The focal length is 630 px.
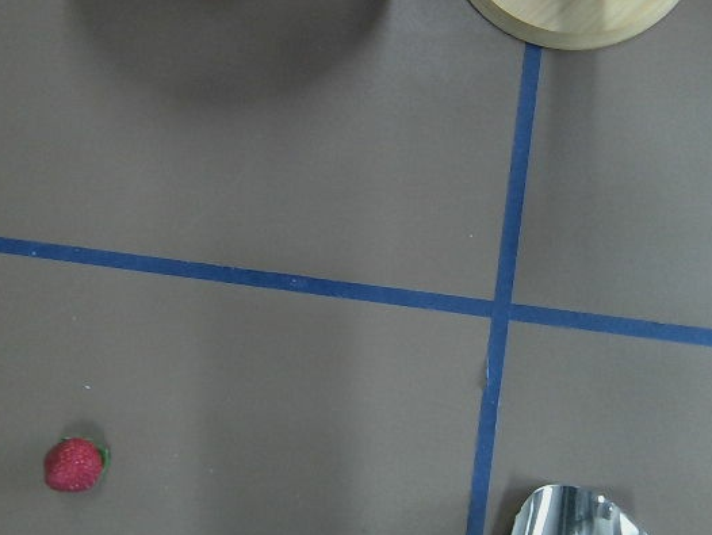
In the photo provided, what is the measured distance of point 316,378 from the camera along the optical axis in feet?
1.221

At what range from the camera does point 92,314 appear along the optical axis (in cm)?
38.0

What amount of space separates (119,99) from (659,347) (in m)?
0.353

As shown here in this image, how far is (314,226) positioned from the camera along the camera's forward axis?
37.5 centimetres

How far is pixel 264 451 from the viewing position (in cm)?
37.2

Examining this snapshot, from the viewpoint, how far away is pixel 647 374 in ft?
1.192

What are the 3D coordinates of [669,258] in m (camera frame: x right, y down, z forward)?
(0.179, -0.005, 0.364)

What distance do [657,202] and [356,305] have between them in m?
0.183

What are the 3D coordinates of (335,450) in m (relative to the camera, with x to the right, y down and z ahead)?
(-0.012, 0.108, 0.371)

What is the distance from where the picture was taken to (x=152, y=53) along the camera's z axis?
0.382m

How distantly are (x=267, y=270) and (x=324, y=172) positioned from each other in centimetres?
6.8

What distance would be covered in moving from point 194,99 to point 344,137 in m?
0.096

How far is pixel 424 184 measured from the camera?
14.65 inches

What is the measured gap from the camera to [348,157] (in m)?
0.375

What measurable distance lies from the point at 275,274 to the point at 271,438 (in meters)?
0.097

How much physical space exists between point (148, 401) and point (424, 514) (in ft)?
0.580

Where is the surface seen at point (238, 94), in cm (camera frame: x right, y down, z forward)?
(-7.2, -10.6, 37.9)

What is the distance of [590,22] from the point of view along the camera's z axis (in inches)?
14.13
